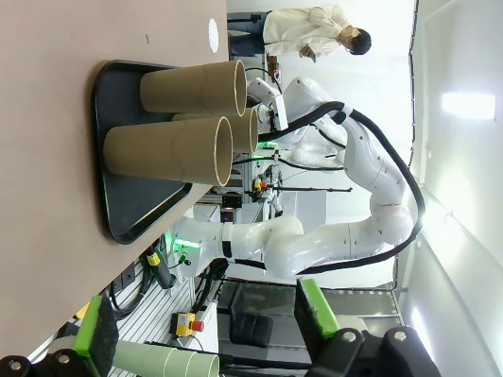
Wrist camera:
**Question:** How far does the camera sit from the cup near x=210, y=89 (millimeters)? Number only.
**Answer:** 476

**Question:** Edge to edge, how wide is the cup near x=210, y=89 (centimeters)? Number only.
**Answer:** 7.0

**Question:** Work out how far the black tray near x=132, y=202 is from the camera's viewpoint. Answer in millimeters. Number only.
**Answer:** 535

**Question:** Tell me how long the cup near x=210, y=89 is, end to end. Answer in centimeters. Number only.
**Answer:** 16.6

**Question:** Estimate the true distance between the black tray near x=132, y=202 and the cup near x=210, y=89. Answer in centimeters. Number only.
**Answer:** 21.4

